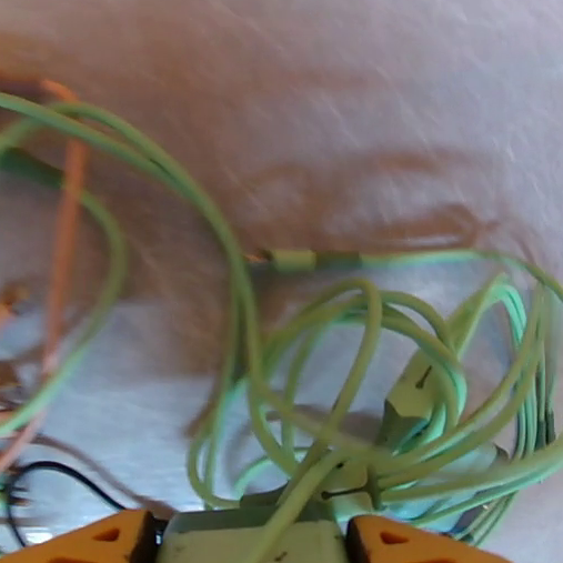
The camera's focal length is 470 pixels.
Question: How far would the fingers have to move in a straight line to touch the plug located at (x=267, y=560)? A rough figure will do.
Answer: Roughly 14 mm.

